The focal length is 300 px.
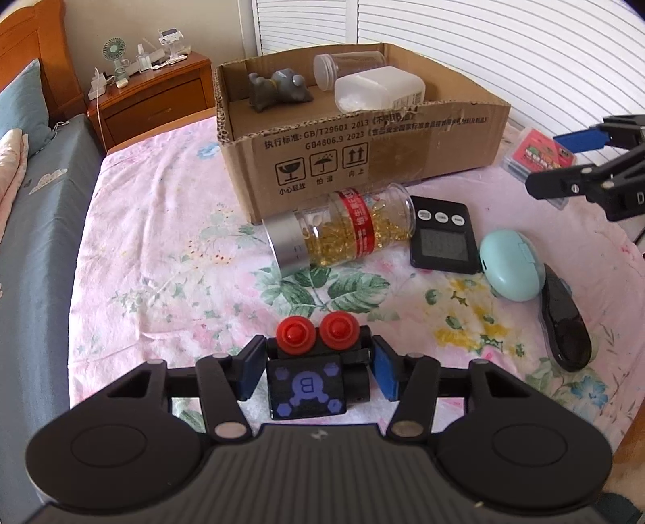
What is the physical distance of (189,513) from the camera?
0.111 ft

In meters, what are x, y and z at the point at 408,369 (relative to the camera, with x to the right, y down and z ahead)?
(0.031, 0.035, 0.100)

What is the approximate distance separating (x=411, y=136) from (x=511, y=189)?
0.131 metres

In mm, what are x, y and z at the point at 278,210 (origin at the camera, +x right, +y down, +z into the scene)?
(-31, -45, 220)

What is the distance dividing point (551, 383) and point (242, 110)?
40.8 cm

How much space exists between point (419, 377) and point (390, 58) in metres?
0.443

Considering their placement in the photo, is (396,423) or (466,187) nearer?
(396,423)

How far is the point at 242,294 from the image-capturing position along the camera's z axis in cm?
19.3

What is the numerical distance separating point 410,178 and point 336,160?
7.5 centimetres

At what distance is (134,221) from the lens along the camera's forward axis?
239 mm

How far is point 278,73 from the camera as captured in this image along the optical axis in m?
0.300

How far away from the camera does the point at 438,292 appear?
0.188 meters

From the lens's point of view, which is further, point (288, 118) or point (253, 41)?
point (253, 41)

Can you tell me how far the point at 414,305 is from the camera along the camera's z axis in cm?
18.3

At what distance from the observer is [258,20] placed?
3.296 ft

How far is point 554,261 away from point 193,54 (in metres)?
1.316

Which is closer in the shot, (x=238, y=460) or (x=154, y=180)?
(x=238, y=460)

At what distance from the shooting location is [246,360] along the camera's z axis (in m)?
0.108

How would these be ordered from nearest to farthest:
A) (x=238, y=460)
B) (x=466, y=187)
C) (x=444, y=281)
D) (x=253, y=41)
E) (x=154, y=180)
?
(x=238, y=460) → (x=444, y=281) → (x=466, y=187) → (x=154, y=180) → (x=253, y=41)

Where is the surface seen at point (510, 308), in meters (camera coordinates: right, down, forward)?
(0.132, 0.026, 0.177)

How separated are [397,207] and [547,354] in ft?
0.473

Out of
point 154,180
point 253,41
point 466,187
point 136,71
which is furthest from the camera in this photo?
point 253,41

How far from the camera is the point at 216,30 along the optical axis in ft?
3.286
